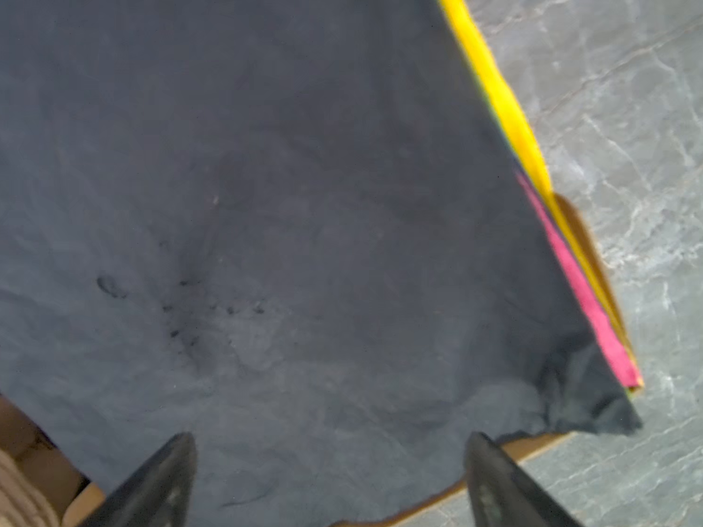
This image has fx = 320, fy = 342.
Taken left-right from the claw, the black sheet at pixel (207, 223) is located 0.04 metres left.
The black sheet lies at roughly 0.10 metres from the camera.
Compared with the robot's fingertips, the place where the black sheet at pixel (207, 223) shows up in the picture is higher.
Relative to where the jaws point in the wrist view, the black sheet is 0.06 metres up.
